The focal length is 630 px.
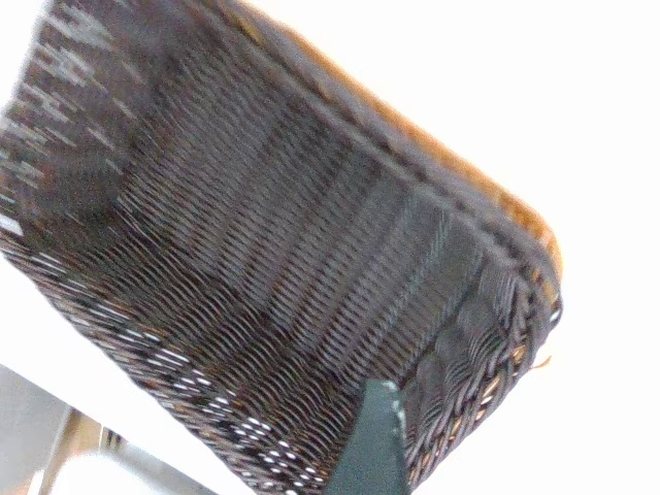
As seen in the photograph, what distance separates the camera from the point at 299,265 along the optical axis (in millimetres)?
444

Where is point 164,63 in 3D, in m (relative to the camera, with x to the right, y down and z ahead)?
(-0.107, -0.127, 0.422)

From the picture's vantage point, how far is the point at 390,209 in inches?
16.69

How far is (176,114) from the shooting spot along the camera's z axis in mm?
441

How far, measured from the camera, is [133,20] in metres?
0.398

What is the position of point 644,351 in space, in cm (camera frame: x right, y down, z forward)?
(20.6, 6.4, 40.8)

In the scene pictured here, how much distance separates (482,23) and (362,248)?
0.543ft

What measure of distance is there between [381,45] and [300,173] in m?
0.102

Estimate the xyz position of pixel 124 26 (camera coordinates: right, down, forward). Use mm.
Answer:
(-126, -143, 398)

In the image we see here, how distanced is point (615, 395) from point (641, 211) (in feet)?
0.397

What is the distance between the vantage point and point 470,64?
414 mm

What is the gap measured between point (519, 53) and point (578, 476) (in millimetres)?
283

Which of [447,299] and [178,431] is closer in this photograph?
[447,299]

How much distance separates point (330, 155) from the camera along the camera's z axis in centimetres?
43.1

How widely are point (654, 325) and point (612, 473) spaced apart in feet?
0.338

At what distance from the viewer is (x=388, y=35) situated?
425 millimetres

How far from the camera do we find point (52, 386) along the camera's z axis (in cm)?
53.5

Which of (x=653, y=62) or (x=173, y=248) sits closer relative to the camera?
(x=653, y=62)

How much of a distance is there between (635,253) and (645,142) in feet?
0.228

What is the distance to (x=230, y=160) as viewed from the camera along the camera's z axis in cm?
44.7
